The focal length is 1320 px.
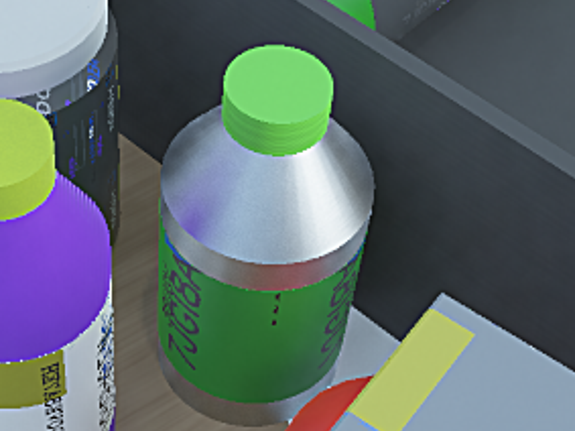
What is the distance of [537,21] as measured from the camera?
22.74 inches

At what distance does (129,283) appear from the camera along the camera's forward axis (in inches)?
18.67

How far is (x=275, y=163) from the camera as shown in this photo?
0.36 m

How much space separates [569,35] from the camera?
0.57 meters

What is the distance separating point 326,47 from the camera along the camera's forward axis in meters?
0.40

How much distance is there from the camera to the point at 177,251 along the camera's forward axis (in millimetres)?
387

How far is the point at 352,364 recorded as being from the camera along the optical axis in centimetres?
46.1

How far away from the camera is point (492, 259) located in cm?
40.7

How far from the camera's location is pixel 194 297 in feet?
1.30
